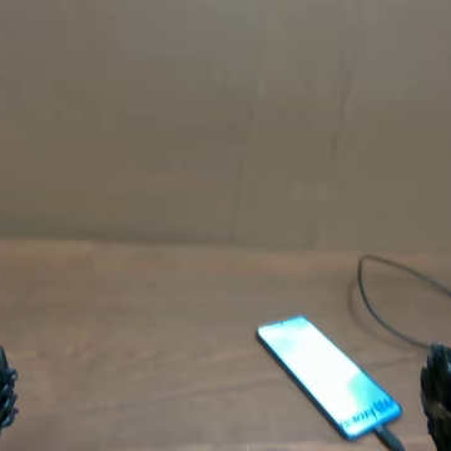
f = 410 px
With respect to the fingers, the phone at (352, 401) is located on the right.
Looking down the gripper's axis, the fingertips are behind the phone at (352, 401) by 0.212 m.
